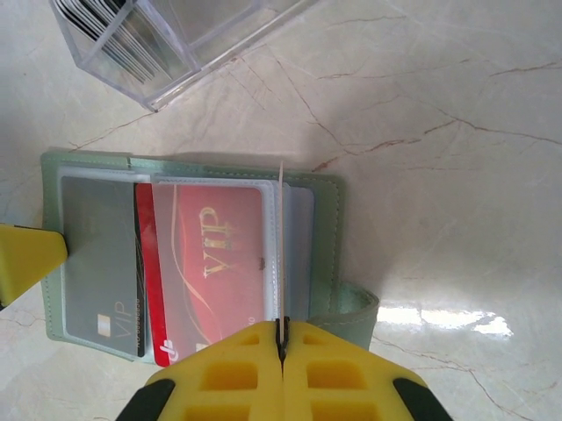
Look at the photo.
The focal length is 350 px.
I need to point straight at the red VIP card near (x=209, y=225). How much left/right, how much up/down? Use inches. Digits only. Use signs: + is right and down. Answer: -1.1, -0.4
How much more must the gripper move forward for its fingers to be level with the red VIP card near (x=209, y=225)? Use inches. Digits only. Answer: 1.8
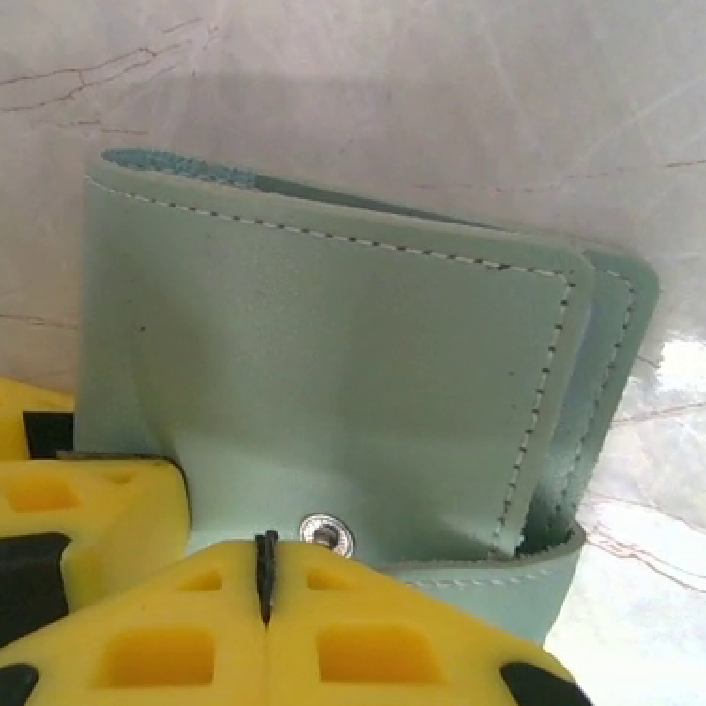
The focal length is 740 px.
I need to point straight at the sage-green soft bifold card holder near (x=406, y=372). How much left/right, how much up/down? Use inches. Digits only. Use signs: + is right and down. Answer: +0.7, -0.8
How much more must the gripper move forward for its fingers to be level with the sage-green soft bifold card holder near (x=406, y=372)? Use inches. Digits only. Answer: 0.6
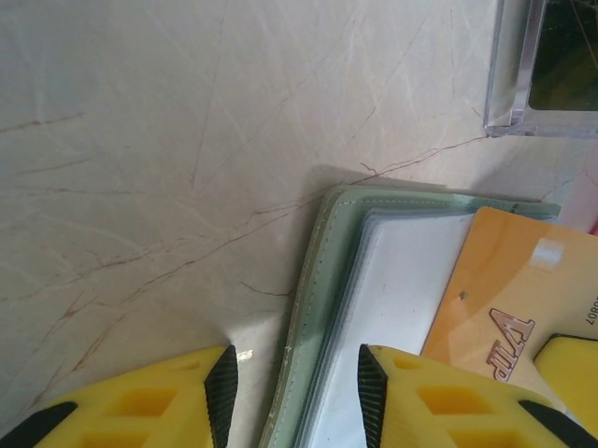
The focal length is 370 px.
How much more must the gripper move forward for its fingers to be level with the tan-orange card near (x=521, y=287)? Use inches. Digits only. Answer: 1.5
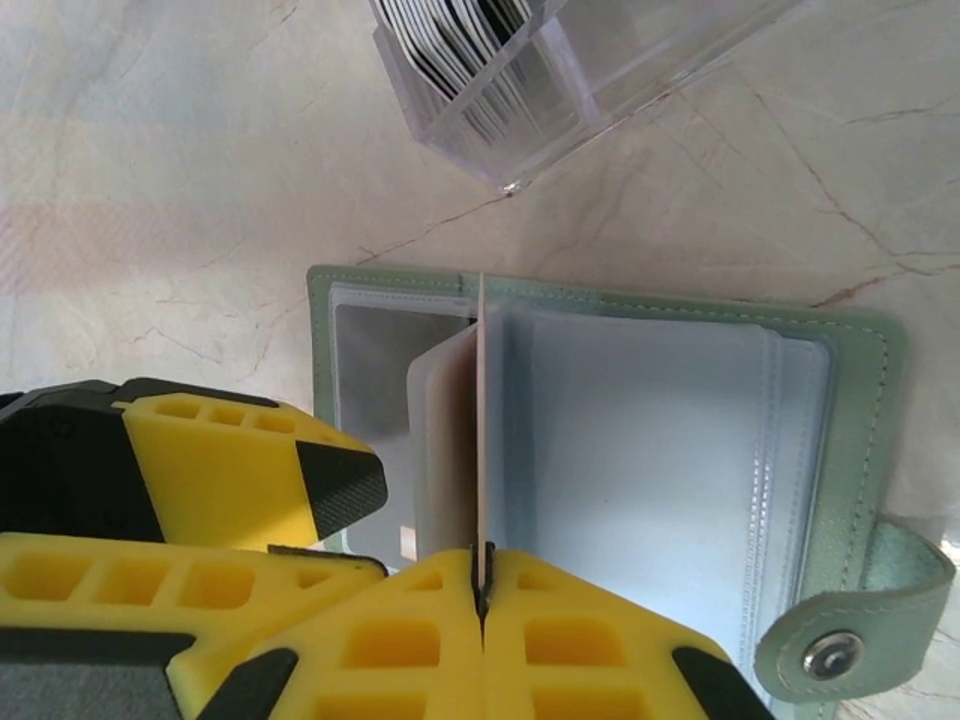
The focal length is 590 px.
How much more must the gripper move forward for its fingers to be level with the sage-green card holder near (x=692, y=449)? Use inches. Digits only. Answer: 1.7
